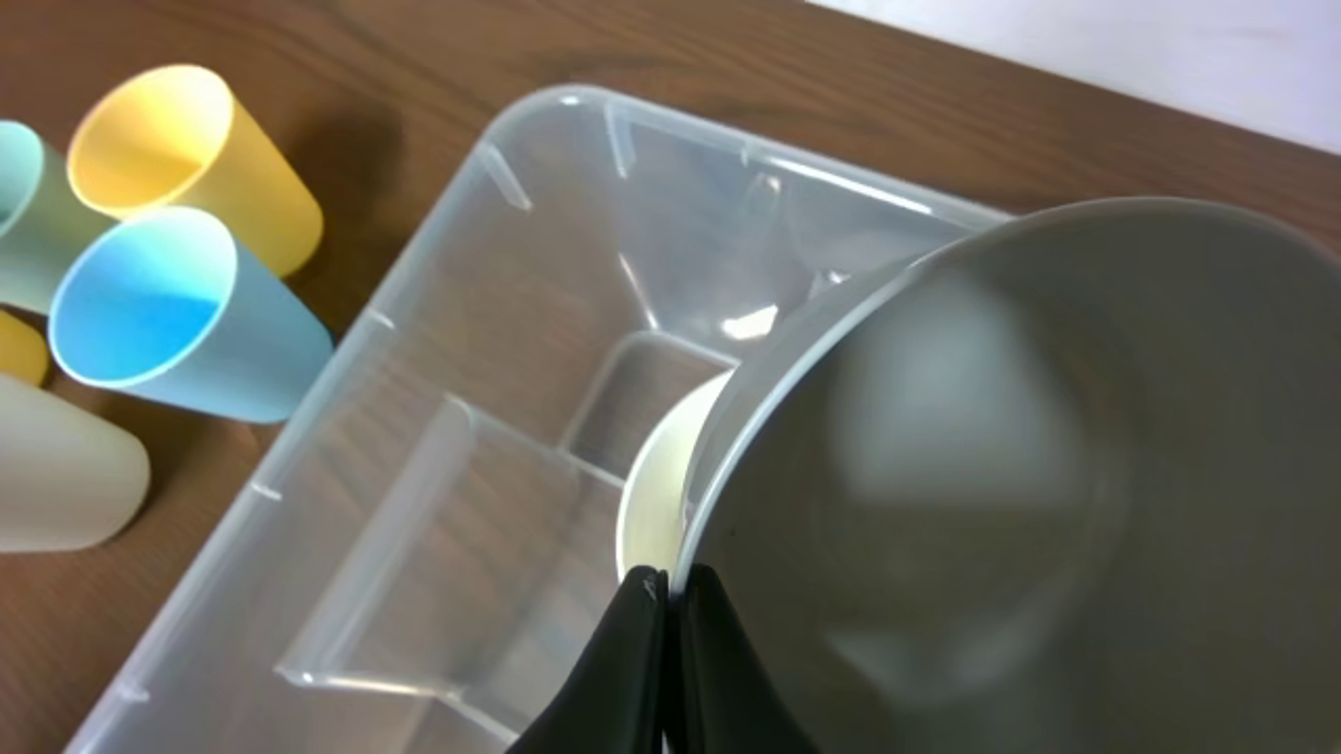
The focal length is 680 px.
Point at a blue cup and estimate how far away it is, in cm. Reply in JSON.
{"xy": [164, 300], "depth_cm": 28.8}
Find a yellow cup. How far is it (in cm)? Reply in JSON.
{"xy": [170, 147], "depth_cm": 31.3}
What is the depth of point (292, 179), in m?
0.324
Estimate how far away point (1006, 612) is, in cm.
14.0
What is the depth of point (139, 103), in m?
0.300
